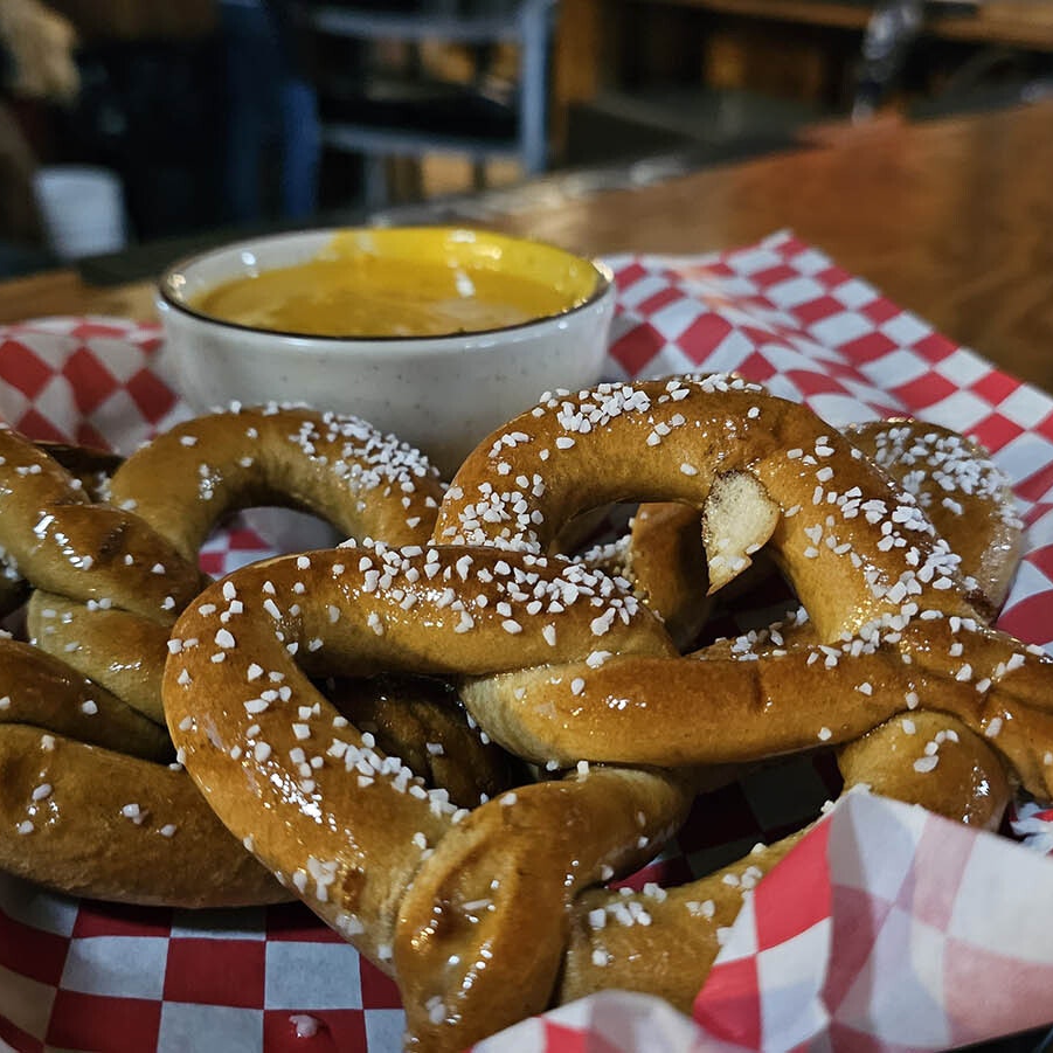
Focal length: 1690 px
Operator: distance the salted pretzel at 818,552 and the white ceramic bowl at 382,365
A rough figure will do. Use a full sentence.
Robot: The salted pretzel at 818,552 and the white ceramic bowl at 382,365 are 10 centimetres apart.
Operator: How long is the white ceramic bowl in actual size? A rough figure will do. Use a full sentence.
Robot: The actual length of the white ceramic bowl is close to 9 centimetres.
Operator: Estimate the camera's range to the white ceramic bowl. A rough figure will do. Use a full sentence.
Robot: Seen from the camera, the white ceramic bowl lies at a depth of 34 centimetres.
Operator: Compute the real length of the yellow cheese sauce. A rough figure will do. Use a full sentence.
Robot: The longest measurement of the yellow cheese sauce is around 10 centimetres.
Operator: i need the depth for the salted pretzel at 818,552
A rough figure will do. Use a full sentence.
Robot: Along the camera's viewing axis, the salted pretzel at 818,552 is 28 centimetres out.
